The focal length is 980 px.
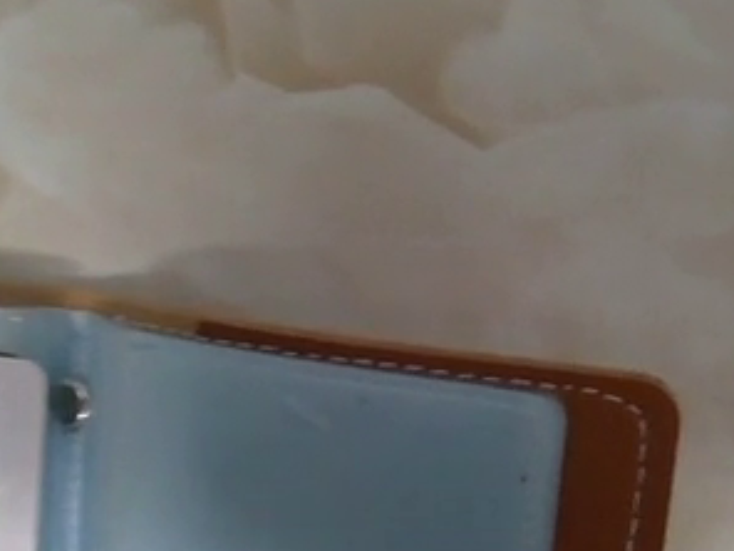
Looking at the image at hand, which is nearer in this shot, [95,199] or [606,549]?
[606,549]

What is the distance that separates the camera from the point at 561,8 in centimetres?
12.9

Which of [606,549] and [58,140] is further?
[58,140]

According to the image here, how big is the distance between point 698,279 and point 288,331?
2.19 inches

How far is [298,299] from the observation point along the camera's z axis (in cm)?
13.3

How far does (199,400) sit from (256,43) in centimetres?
4.8

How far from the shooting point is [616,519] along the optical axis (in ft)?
0.357

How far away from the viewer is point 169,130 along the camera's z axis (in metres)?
0.133

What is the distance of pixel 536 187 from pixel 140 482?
0.064 metres

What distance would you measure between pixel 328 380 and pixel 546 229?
0.037m

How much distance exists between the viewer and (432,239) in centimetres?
13.2

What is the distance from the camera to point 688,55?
0.128 m

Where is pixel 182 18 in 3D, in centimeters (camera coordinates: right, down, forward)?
(-2.4, -3.4, 13.2)

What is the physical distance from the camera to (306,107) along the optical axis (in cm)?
13.2

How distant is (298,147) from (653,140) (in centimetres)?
4.7

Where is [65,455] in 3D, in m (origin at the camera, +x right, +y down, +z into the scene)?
(-0.040, 0.024, 0.130)

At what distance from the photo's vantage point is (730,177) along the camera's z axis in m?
0.129

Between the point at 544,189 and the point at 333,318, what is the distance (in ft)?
0.109

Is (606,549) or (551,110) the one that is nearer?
(606,549)

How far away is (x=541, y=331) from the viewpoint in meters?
0.132

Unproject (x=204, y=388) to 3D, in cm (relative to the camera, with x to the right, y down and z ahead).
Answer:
(-2.0, 1.4, 12.0)
